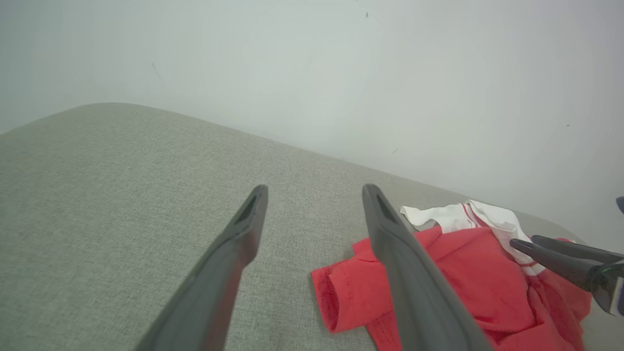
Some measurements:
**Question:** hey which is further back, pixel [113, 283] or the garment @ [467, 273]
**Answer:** The garment @ [467, 273], it's more distant.

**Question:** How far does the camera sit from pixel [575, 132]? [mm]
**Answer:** Around 546mm.

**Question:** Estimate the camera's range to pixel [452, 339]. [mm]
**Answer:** I'd estimate 50mm.

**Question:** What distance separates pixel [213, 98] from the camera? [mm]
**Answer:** The camera is 531mm from pixel [213, 98].

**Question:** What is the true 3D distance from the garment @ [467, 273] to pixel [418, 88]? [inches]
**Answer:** approx 17in

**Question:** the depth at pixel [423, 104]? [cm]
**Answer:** The camera is 53cm from pixel [423, 104].

